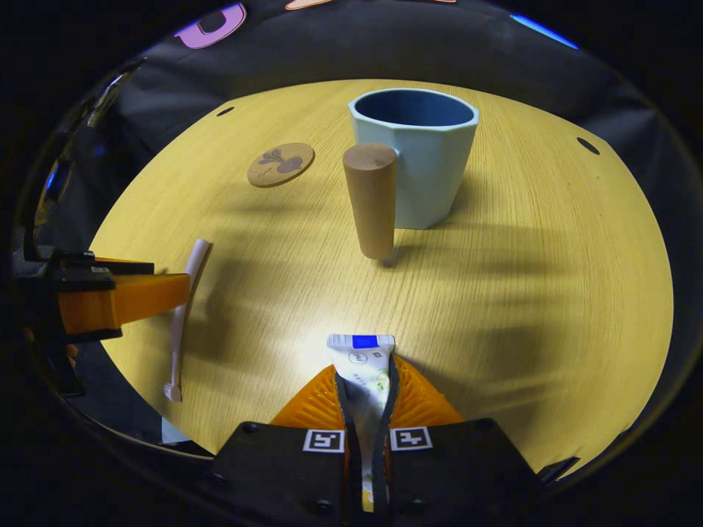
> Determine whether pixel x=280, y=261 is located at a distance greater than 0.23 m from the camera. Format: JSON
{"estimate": false}
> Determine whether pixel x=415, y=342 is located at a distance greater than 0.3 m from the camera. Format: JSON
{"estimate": false}
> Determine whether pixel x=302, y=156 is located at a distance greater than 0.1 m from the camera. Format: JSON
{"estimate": true}
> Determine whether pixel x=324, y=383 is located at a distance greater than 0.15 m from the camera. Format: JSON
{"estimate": false}
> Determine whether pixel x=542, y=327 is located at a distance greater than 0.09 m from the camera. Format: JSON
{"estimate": true}
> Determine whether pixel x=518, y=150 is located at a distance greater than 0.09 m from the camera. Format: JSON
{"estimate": true}
